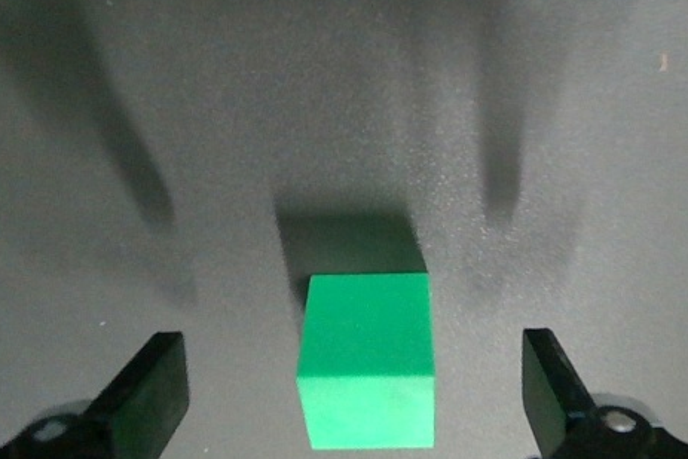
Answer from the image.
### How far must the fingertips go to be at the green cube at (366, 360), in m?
0.021 metres.

